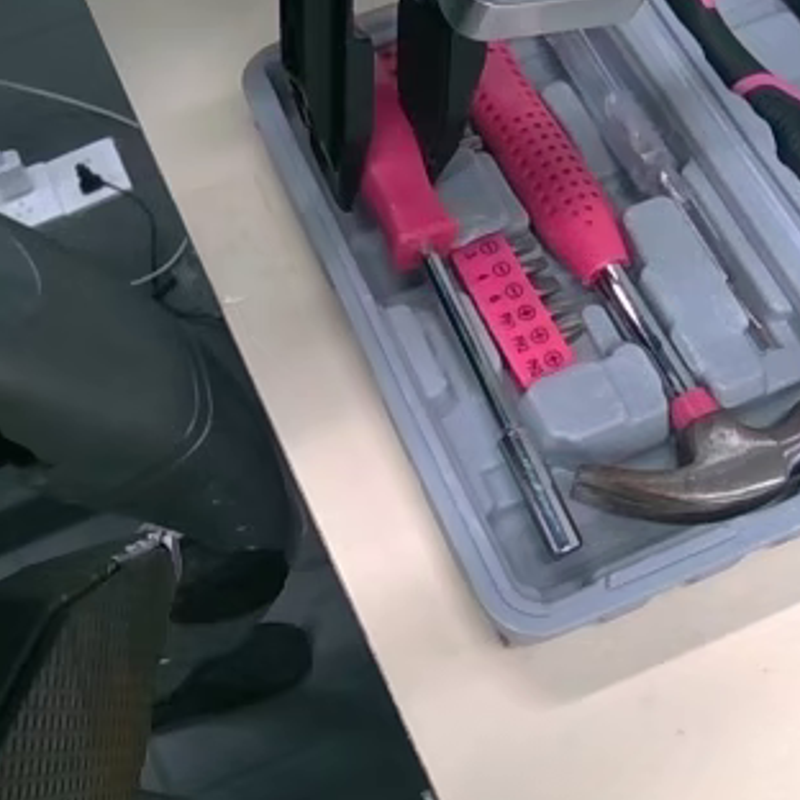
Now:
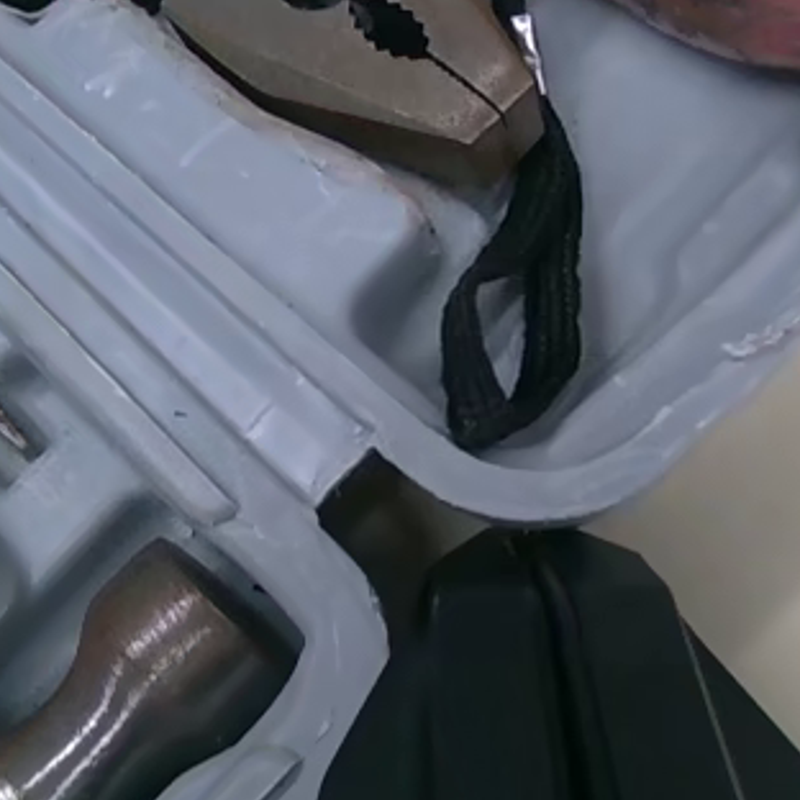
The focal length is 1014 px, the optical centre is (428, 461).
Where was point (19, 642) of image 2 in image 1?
[765, 405]
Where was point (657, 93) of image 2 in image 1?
out of view
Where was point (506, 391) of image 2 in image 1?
out of view
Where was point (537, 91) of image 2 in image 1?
out of view
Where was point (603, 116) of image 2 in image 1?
out of view
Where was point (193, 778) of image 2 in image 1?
out of view
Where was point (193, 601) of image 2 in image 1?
out of view
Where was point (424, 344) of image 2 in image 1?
out of view
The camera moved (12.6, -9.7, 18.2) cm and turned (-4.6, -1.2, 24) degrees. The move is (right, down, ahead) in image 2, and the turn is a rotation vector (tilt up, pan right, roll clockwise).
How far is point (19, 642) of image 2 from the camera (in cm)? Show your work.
Same point in image 1: (765, 405)
Lens distortion: small
Corrected for the turn = (765, 405) rotated by (4.6, 1.2, -24) degrees = (723, 185)
Parallax in x = 723 − 19 = 704 px
Pixels from centre = 723 − 428 = 295 px
Depth = (focal length × move right − pixels from centre × move ahead) / parallax = (1014 × 12.6 − 295 × 18.2) / 704 = (12776.4 − 5369) / 704 = 7407.4 / 704 = 10.5 cm
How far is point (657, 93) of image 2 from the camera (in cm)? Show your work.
Same point in image 1: out of view, so can't triangulate
Depth by eye ≈ 11.2 cm
